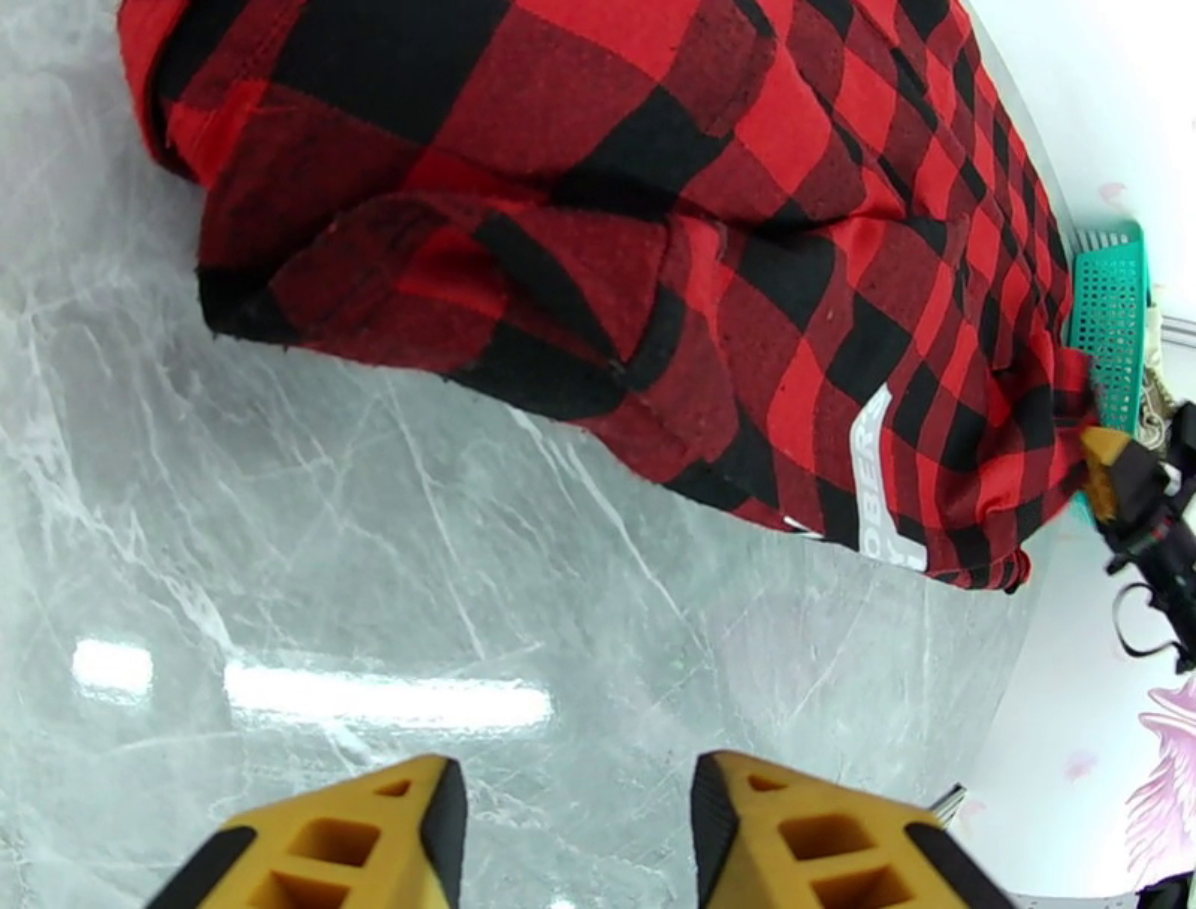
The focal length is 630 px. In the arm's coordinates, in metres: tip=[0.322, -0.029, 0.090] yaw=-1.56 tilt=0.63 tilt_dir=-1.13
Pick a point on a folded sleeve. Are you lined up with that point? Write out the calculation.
Folded sleeve: pixel (449, 284)
Where the gripper would land if lowered vertically: (409, 591)
Error right in the image: about -0.002 m
Error up in the image: about 0.075 m
Image right, in the arm's axes = (cos(yaw), sin(yaw)) = (cos(-1.56), sin(-1.56)) = (0.011, -1.000)
Image up, in the arm's axes = (-sin(yaw), cos(yaw)) = (1.000, 0.011)
Move = error right * image right + error up * image up = -0.002 * (0.011, -1.000) + 0.075 * (1.000, 0.011) = (0.075, 0.003) m
New position = tip + move = (0.322, -0.029) + (0.075, 0.003) = (0.397, -0.026) m
Distance to move = sqrt(0.075^2 + 0.003^2) = 0.075 m
Lined up (within 0.02 m)? 0.075 >= 0.02, so no
